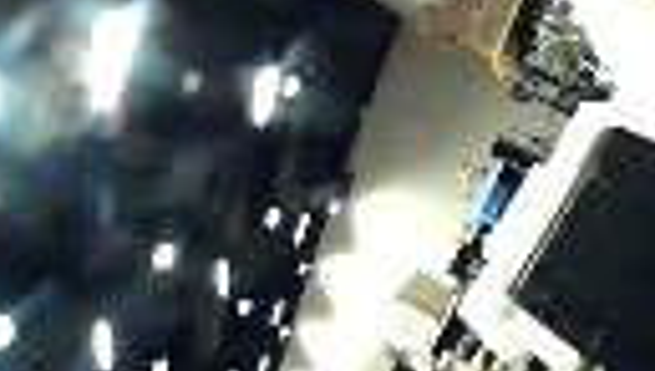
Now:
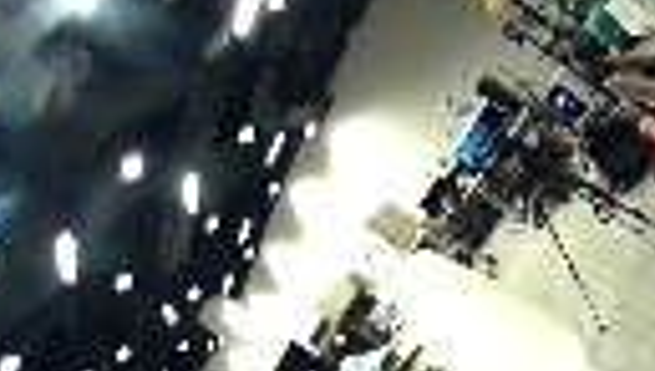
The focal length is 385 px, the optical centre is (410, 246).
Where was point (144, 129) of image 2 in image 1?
[176, 211]
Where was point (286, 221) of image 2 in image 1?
[317, 299]
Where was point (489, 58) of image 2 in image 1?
[501, 121]
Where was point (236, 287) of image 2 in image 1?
[271, 368]
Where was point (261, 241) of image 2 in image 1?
[294, 321]
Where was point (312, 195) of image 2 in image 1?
[341, 271]
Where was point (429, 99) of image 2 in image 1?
[446, 167]
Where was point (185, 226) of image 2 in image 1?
[218, 310]
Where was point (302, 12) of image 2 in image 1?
[316, 94]
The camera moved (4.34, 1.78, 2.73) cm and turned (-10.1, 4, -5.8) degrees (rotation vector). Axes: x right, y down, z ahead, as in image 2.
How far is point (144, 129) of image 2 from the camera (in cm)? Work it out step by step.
Same point in image 1: (176, 211)
Lens distortion: too large to triangulate
Estimated depth ~ 347.6 cm
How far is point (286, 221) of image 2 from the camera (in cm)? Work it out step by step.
Same point in image 1: (317, 299)
Lens distortion: small
With the camera's turn undone = (317, 299) rotated by (10.1, -4, 5.8) degrees = (287, 220)
Parallax in x = 287 - 286 = 1 px, too small to triangulate
Estimated depth ~ 708.9 cm
